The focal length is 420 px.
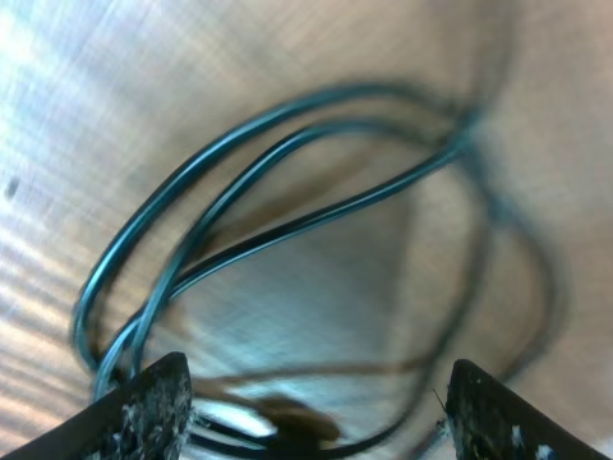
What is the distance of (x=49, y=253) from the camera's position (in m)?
0.091

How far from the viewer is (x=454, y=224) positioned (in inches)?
4.50

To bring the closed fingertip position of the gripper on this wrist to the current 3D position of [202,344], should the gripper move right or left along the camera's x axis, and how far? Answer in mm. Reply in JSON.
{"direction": "left", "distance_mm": 31}

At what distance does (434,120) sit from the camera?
0.100 meters

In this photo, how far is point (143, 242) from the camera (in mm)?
95

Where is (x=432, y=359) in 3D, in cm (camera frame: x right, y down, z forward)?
(4.2, 4.3, 13.4)

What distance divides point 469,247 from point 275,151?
64 millimetres

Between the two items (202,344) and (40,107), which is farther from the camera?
(202,344)

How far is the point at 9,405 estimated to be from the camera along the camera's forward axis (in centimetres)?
10.3

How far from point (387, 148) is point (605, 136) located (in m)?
0.069

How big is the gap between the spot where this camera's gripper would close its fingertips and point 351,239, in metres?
0.035

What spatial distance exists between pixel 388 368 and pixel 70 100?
111mm

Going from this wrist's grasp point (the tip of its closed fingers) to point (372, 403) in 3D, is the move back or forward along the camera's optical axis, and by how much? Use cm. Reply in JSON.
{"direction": "forward", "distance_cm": 4.0}

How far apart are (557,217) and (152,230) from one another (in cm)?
11.5

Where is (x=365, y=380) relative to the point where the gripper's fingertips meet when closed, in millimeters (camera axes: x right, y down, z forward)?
(15, 14, 35)

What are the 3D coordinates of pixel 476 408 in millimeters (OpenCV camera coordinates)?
(33, 34, 78)

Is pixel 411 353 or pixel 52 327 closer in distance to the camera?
pixel 52 327

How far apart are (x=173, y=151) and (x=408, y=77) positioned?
0.180ft

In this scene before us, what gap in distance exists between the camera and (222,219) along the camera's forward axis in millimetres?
97

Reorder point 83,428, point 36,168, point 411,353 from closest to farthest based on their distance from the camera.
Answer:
1. point 83,428
2. point 36,168
3. point 411,353

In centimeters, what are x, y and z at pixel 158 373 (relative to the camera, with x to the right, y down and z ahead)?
(-2.9, 2.8, 8.2)

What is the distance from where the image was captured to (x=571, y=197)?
4.76 inches

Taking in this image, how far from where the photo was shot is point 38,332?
0.319 ft

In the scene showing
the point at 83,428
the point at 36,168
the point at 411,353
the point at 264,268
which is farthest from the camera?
the point at 411,353

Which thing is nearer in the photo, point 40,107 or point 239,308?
point 40,107

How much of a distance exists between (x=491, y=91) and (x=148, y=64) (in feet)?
0.258

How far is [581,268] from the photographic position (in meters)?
0.135
